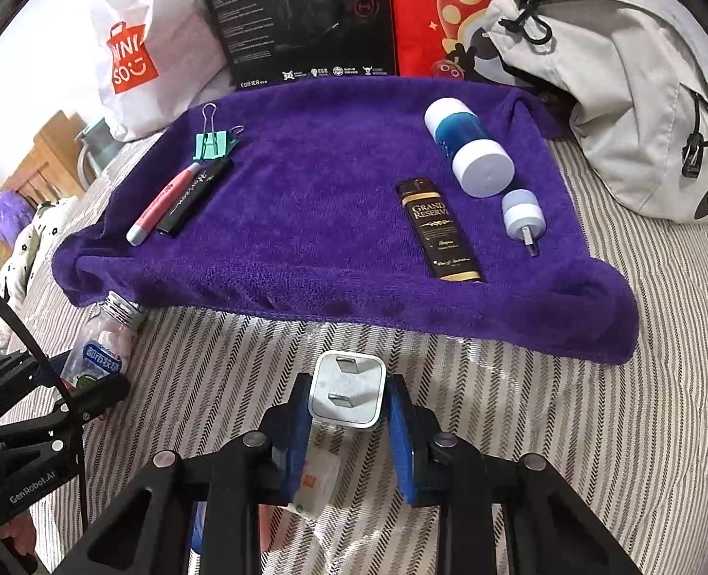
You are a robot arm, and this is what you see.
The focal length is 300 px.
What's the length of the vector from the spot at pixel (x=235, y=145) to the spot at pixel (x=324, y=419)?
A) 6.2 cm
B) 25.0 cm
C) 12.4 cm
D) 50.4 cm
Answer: B) 25.0 cm
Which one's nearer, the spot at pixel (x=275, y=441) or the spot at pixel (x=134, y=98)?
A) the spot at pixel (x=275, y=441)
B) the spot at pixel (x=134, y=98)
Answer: A) the spot at pixel (x=275, y=441)
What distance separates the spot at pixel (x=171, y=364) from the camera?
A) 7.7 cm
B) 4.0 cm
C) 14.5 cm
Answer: C) 14.5 cm
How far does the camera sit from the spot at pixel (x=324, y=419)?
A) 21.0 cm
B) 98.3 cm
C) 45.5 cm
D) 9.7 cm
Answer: D) 9.7 cm
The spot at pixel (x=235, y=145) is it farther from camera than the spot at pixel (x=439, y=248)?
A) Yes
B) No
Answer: A) Yes
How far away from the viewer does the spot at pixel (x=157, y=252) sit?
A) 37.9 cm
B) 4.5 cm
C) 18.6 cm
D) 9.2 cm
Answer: C) 18.6 cm
